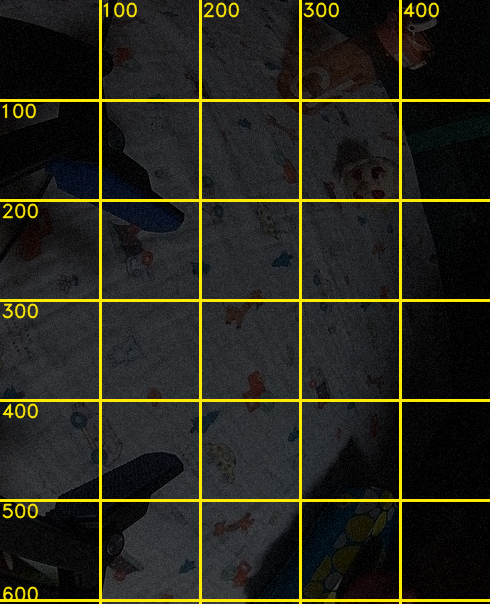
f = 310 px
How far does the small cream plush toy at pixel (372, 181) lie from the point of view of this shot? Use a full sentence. Seen from the camera, the small cream plush toy at pixel (372, 181) lies at a depth of 36.2 centimetres.
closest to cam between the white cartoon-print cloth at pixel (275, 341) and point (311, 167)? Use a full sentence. Comparing how far the white cartoon-print cloth at pixel (275, 341) and point (311, 167) are from the camera, the nearer is the white cartoon-print cloth at pixel (275, 341).
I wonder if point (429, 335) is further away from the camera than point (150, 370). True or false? True
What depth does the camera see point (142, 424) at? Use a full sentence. From the lens, point (142, 424) is about 21.6 centimetres away.
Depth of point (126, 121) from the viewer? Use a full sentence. Measured from the camera, point (126, 121) is 23.0 centimetres away.
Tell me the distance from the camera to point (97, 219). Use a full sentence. The depth at point (97, 219) is 21.3 centimetres.
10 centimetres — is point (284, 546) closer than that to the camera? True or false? False
